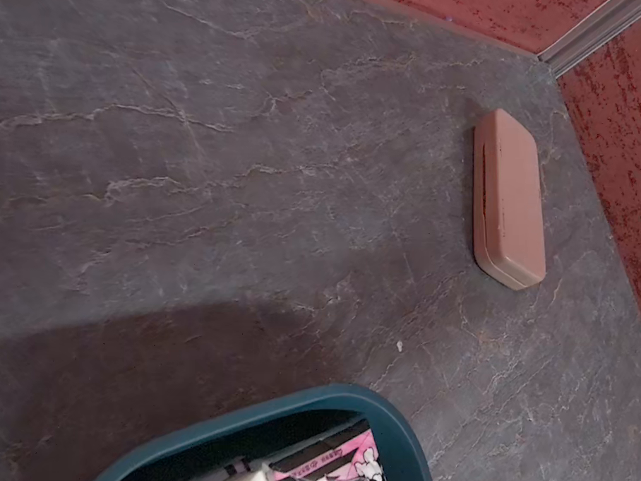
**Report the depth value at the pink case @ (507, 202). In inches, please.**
Approximately 16.8 in.

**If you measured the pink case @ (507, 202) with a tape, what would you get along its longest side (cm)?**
16.8 cm.

